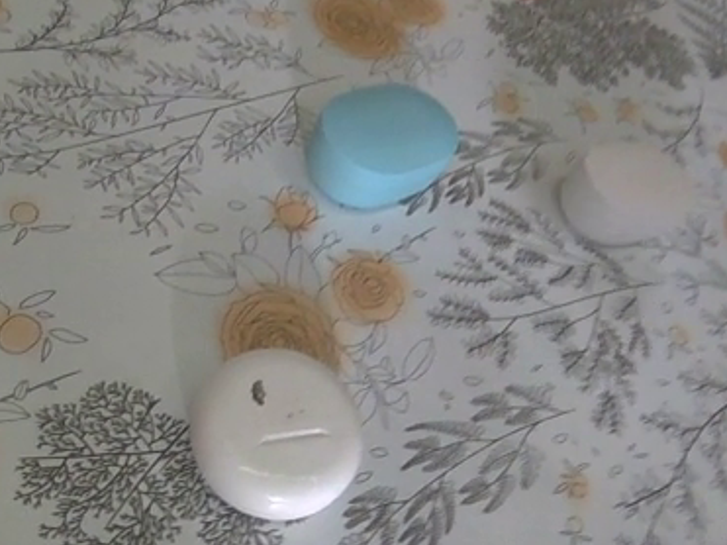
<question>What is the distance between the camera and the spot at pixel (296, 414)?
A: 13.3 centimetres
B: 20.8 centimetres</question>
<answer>B</answer>
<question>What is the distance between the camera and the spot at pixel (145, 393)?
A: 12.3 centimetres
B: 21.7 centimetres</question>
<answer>B</answer>
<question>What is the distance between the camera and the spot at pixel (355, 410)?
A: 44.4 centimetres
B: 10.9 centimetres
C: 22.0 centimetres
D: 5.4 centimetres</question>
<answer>C</answer>
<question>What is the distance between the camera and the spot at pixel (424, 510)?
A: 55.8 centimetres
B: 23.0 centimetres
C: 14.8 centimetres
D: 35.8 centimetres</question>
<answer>B</answer>
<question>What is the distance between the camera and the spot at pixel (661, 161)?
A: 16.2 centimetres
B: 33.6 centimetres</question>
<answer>B</answer>
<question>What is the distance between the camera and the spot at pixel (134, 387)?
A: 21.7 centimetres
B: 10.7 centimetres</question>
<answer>A</answer>
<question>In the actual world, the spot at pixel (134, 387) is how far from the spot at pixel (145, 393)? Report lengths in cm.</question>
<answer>0.4 centimetres</answer>
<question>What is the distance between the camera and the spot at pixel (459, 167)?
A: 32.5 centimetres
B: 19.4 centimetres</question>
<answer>A</answer>
